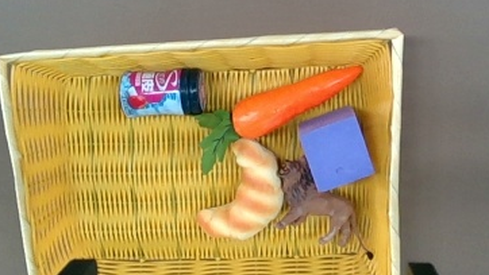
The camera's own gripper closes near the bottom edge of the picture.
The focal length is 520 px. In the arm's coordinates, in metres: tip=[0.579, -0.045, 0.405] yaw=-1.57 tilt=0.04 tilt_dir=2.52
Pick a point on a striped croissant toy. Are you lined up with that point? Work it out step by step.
Striped croissant toy: at (257, 202)
Where the gripper would land: (286, 88)
Gap right in the picture ≈ -0.032 m
Gap up in the picture ≈ -0.120 m
Picture right, in the arm's axes = (cos(yaw), sin(yaw)) = (cos(-1.57), sin(-1.57)) = (0.001, -1.000)
Picture up, in the arm's axes = (-sin(yaw), cos(yaw)) = (1.000, 0.001)
Move = gap right × picture right + gap up × picture up = -0.032 × (0.001, -1.000) + (-0.120) × (1.000, 0.001) = (-0.120, 0.032) m
Target = tip + move = (0.579, -0.045) + (-0.120, 0.032) = (0.459, -0.013) m
Distance to move = √((-0.120)² + 0.032²) = 0.124 m
Lined up (within 0.02 m)? 0.124 ≥ 0.02, so no
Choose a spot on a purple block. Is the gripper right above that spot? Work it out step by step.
Purple block: at (332, 139)
Where the gripper would land: (286, 88)
Gap right in the picture ≈ 0.045 m
Gap up in the picture ≈ -0.045 m
Picture right, in the arm's axes = (cos(yaw), sin(yaw)) = (cos(-1.57), sin(-1.57)) = (0.001, -1.000)
Picture up, in the arm's axes = (-sin(yaw), cos(yaw)) = (1.000, 0.001)
Move = gap right × picture right + gap up × picture up = 0.045 × (0.001, -1.000) + (-0.045) × (1.000, 0.001) = (-0.045, -0.045) m
Target = tip + move = (0.579, -0.045) + (-0.045, -0.045) = (0.534, -0.090) m
Distance to move = √((-0.045)² + (-0.045)²) = 0.064 m
Lined up (within 0.02 m)? 0.064 ≥ 0.02, so no
